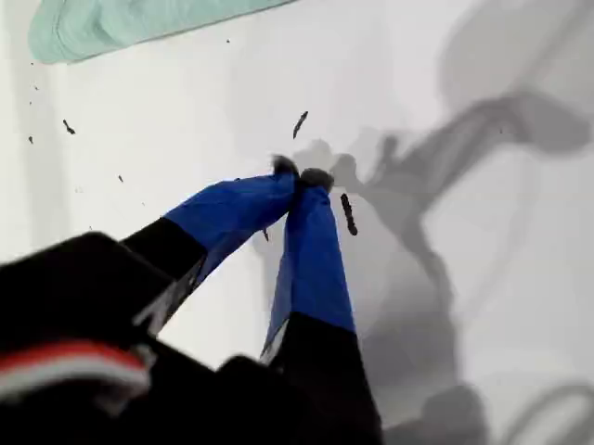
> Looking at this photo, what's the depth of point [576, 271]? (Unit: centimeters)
12.7 centimeters
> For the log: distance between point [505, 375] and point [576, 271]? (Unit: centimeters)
3.9 centimeters
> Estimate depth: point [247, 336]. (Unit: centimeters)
18.8 centimeters
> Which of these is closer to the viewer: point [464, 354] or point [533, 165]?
point [533, 165]
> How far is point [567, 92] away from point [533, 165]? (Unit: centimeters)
2.0 centimeters
